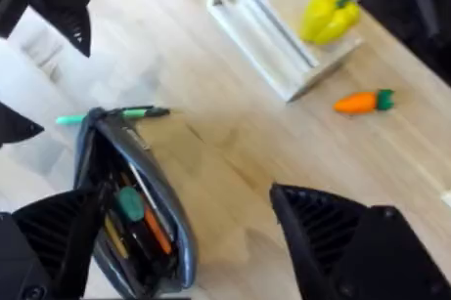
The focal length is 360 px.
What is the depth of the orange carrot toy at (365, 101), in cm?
48.4
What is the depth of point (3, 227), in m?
0.139
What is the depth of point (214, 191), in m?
0.465
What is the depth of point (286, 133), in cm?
49.1
